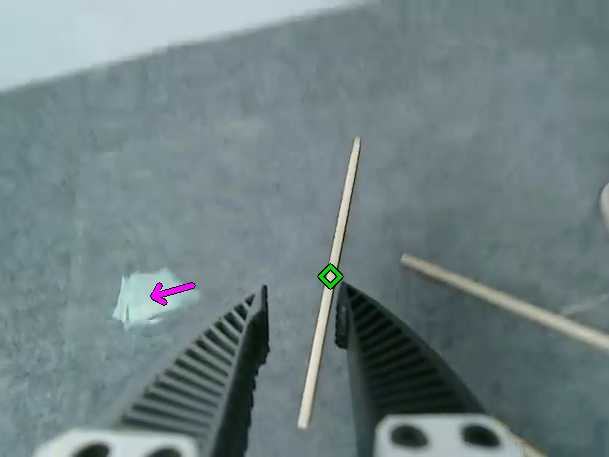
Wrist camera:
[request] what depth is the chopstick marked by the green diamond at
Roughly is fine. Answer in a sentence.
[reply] The range from the camera to the chopstick marked by the green diamond is 11 inches.
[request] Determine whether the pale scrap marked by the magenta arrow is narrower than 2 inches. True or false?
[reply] true
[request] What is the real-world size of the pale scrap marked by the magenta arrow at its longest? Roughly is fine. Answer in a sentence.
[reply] At its longest, the pale scrap marked by the magenta arrow measures roughly 2 inches.
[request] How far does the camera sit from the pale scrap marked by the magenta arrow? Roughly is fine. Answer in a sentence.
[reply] From the viewpoint of this photo, the pale scrap marked by the magenta arrow is 11 inches away.
